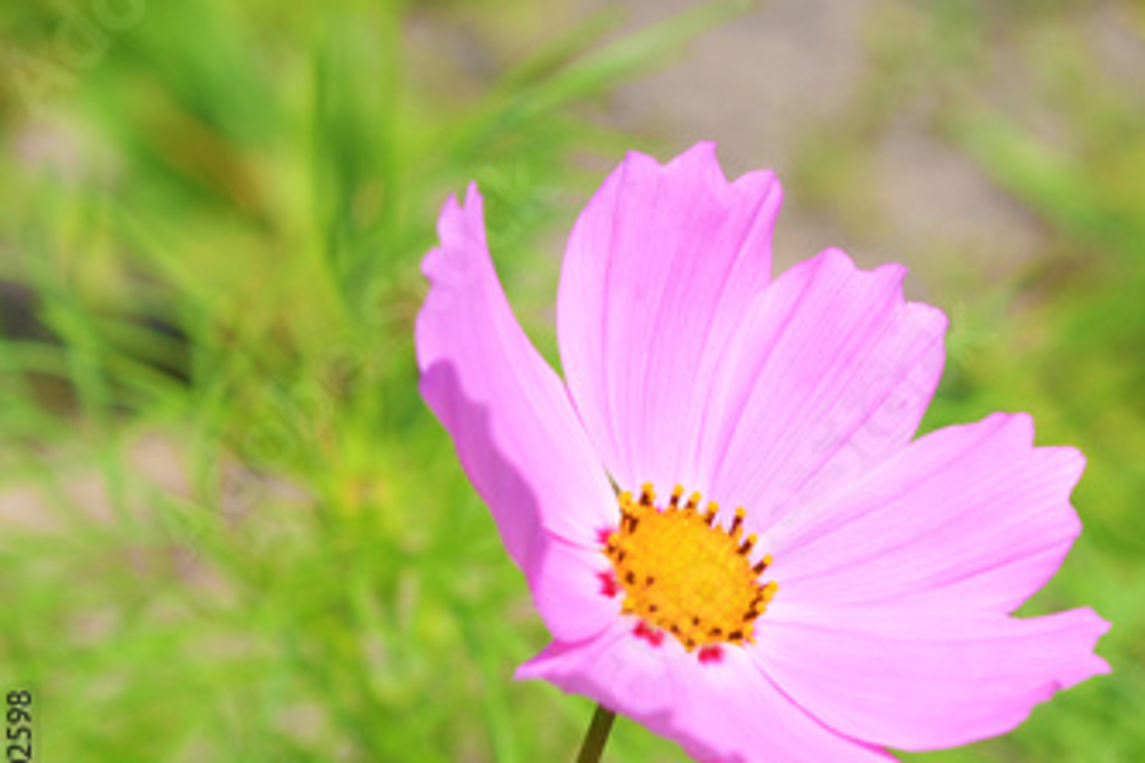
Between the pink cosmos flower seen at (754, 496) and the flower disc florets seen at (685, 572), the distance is 0.01 metres.
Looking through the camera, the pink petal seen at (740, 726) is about 0.22 metres away.
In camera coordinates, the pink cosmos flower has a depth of 0.25 metres.
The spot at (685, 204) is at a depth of 0.23 metres.
